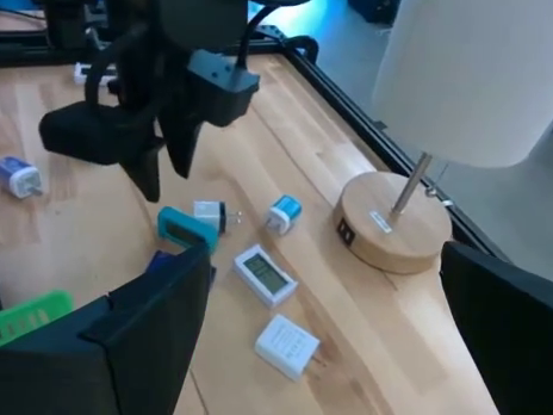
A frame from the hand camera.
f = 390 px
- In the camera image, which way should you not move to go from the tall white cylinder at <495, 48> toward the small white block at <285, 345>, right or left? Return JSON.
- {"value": "right"}
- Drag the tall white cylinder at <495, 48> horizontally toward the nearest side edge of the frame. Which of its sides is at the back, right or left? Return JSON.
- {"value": "left"}
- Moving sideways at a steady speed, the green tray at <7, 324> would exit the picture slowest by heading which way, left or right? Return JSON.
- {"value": "right"}
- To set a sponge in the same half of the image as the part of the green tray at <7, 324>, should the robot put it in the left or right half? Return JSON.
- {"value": "left"}
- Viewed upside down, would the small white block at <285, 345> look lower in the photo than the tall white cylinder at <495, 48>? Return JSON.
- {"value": "no"}
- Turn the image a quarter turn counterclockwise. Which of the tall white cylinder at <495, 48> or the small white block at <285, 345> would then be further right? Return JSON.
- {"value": "the small white block"}
